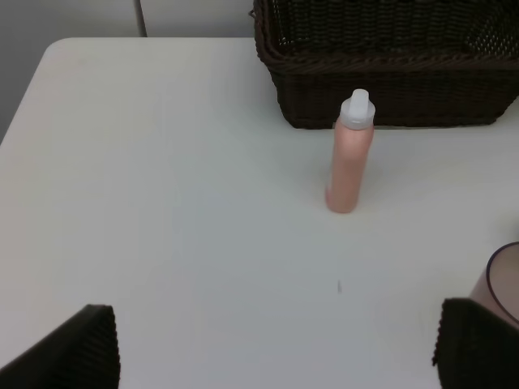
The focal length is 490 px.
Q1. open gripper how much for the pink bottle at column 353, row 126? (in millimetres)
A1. 29 millimetres

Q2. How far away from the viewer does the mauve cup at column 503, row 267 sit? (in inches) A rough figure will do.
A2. 13 inches

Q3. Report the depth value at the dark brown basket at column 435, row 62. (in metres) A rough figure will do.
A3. 0.46 metres

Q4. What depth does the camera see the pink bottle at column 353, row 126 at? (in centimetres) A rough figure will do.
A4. 39 centimetres

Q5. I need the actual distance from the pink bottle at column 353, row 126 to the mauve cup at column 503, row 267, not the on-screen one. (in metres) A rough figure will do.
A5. 0.15 metres

